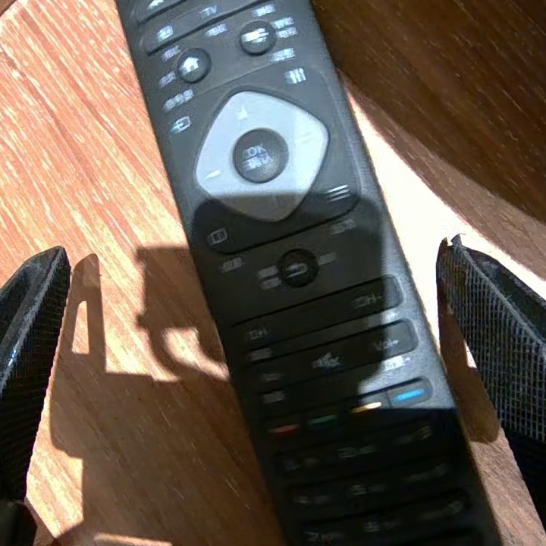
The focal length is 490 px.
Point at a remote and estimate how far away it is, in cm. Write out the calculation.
Pixel: (290, 265)
Edges: (208, 304), (398, 242)
Size in the image = √((398 - 208)² + (304 - 242)²) = 200 px
Actual size ≈ 4.5 cm
Depth = focal length · actual size / size in the image = 490 · 4.5 / 200 = 11.0 cm
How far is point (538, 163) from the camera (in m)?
0.122
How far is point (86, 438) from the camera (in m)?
0.152
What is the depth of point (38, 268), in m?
0.104
